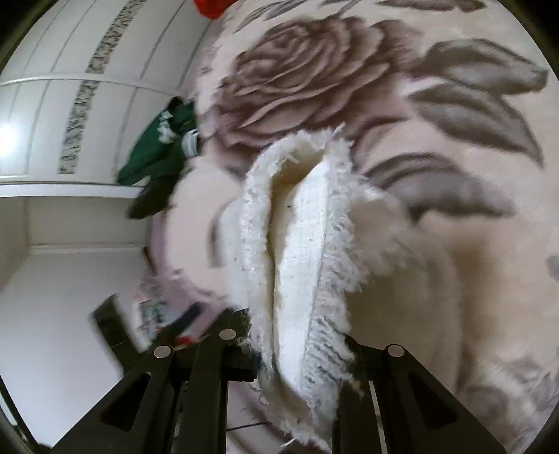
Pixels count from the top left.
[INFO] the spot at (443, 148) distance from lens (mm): 137
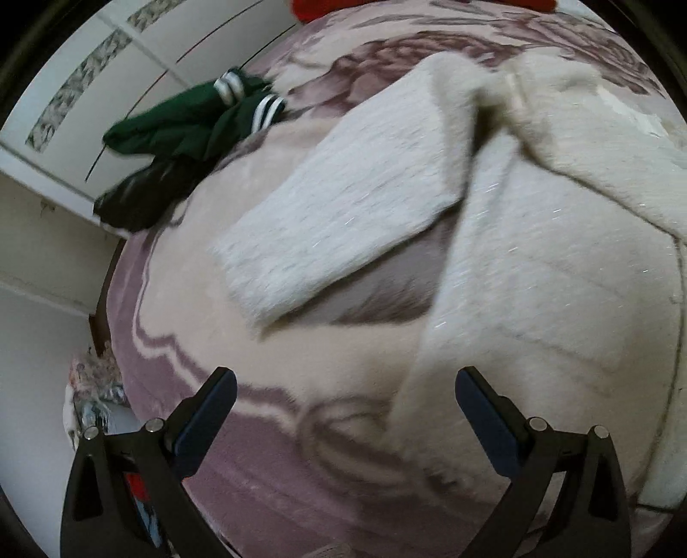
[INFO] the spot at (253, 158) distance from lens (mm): 315
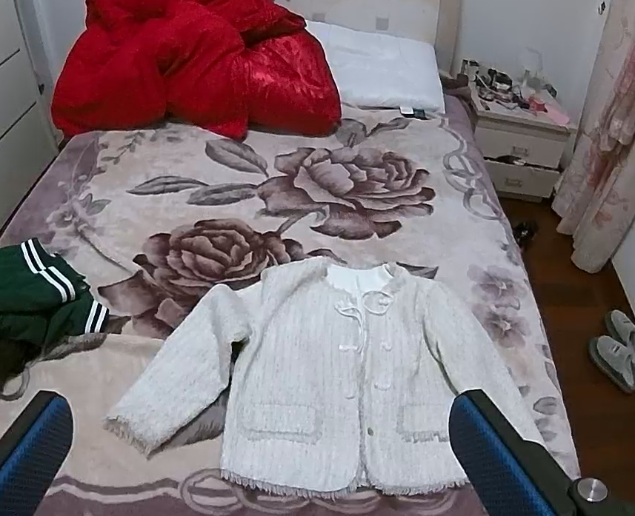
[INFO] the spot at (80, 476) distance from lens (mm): 646
